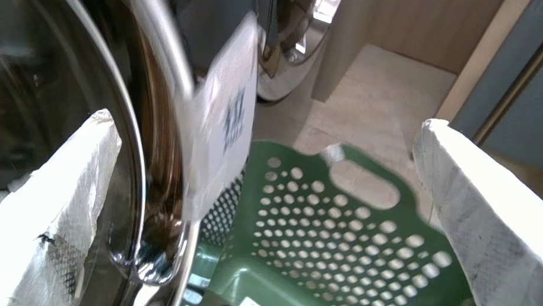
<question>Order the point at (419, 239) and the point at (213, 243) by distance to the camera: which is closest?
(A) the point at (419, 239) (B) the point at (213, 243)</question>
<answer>A</answer>
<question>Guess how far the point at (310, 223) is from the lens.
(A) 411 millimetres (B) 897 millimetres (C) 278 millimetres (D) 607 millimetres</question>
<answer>D</answer>
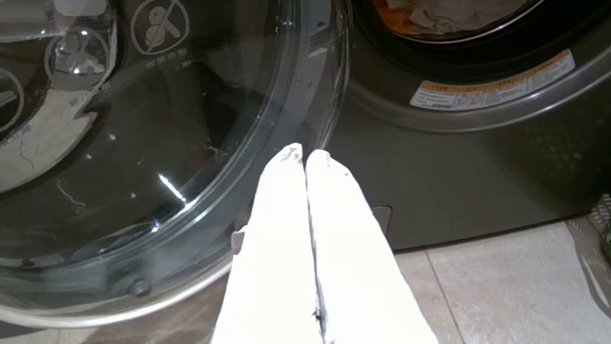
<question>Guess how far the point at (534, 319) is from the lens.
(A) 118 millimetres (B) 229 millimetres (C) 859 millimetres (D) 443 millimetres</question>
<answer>C</answer>
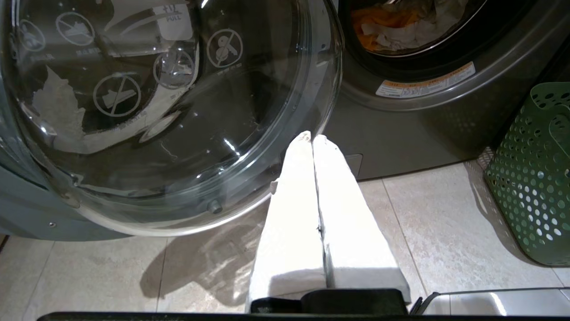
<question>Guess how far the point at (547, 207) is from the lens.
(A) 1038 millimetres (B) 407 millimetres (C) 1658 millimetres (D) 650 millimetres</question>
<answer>D</answer>
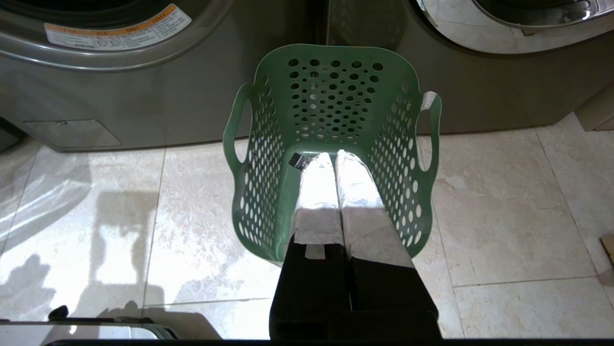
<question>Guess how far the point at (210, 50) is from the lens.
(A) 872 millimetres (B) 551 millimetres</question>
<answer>B</answer>
